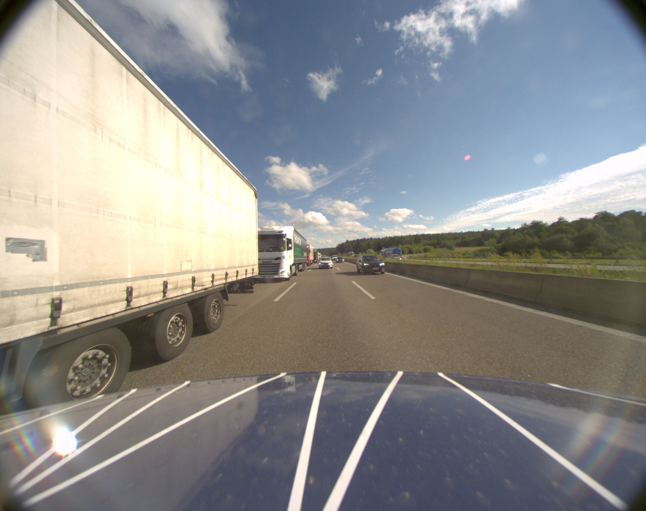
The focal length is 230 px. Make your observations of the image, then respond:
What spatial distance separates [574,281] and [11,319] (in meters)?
11.2

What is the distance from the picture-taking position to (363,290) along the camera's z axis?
10.9 m

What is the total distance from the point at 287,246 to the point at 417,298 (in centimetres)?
967

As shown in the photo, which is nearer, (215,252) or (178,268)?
(178,268)

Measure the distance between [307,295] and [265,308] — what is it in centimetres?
260

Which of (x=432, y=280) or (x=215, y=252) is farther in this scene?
(x=432, y=280)

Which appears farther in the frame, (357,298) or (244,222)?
(357,298)

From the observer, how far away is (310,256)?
41.1 meters

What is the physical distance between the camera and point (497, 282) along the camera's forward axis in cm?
874

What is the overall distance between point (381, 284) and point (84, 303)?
40.1 feet

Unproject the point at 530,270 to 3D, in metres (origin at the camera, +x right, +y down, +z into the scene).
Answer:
(8.40, 0.52, 9.22)

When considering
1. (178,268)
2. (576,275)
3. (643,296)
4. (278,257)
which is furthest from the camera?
(278,257)

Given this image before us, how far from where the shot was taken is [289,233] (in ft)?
51.6

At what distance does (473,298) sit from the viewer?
838 cm

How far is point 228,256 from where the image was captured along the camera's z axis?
18.1 feet

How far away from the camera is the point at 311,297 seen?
943cm

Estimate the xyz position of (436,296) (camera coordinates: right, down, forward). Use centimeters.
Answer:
(444, 151, 900)

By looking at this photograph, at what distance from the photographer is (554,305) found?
6.31 metres

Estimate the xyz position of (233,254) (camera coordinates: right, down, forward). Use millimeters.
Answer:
(-2335, -81, 5834)

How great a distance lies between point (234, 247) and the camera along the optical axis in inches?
233

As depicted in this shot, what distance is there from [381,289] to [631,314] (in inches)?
284

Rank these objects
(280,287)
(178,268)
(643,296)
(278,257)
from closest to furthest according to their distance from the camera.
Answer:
(178,268)
(643,296)
(280,287)
(278,257)

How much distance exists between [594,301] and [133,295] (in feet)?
30.9
